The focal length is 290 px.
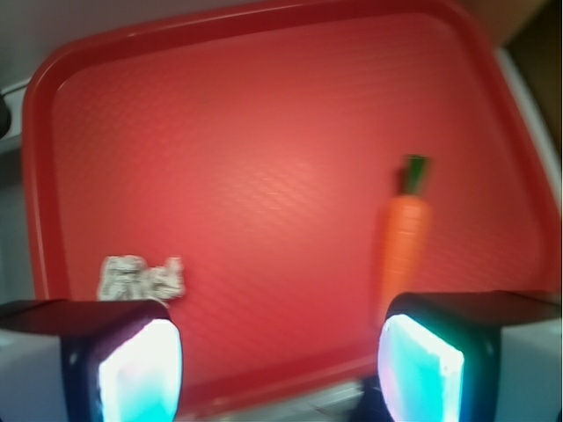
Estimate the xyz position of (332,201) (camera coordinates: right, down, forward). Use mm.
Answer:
(52, -11, 232)

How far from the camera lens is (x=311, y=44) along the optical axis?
9.94 inches

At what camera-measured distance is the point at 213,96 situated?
241 millimetres

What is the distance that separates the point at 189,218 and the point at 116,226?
2.22 inches

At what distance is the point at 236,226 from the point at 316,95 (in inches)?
5.14

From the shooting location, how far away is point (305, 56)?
9.86 inches

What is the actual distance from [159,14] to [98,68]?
71mm

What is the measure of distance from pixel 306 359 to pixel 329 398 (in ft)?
0.108

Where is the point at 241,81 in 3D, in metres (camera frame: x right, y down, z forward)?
(-0.022, -0.114, 0.244)

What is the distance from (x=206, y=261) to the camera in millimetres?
220

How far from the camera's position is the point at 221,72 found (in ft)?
0.803

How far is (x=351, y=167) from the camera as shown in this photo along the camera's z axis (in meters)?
0.237

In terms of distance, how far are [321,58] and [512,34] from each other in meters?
0.205

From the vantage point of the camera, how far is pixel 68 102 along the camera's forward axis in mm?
235

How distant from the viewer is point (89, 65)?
0.241m

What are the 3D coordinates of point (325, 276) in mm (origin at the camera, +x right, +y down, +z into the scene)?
(45, 47, 223)

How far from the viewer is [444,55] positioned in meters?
0.258

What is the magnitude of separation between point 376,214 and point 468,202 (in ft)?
0.276
